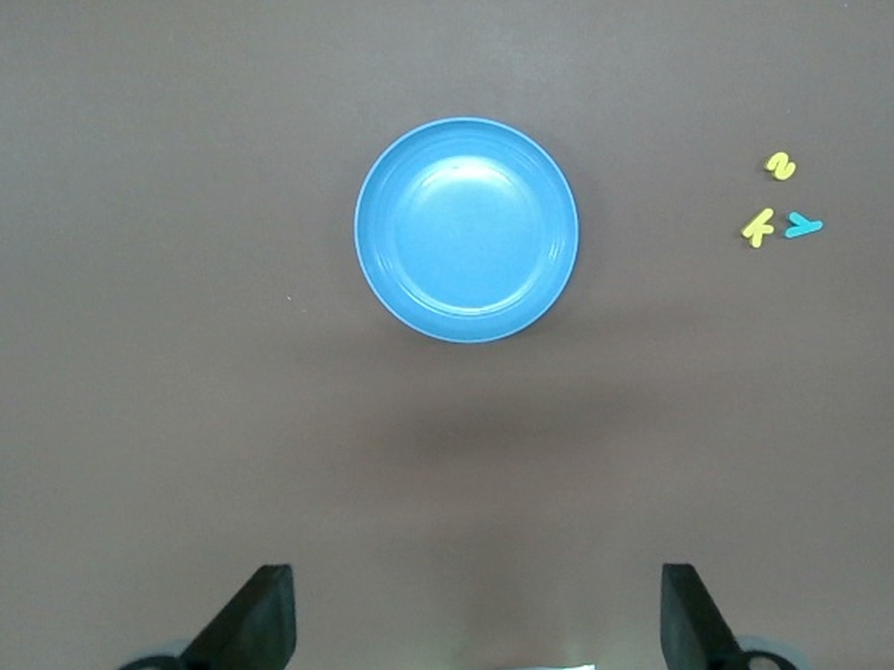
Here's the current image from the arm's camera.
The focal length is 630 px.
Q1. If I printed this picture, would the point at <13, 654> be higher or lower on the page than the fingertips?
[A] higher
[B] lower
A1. B

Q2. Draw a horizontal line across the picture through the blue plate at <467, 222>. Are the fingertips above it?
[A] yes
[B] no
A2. B

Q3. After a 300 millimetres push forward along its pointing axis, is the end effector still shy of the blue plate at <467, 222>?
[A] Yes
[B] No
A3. A

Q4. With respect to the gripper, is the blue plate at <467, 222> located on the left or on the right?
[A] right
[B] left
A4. B

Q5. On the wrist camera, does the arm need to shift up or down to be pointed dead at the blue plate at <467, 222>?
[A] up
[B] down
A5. A

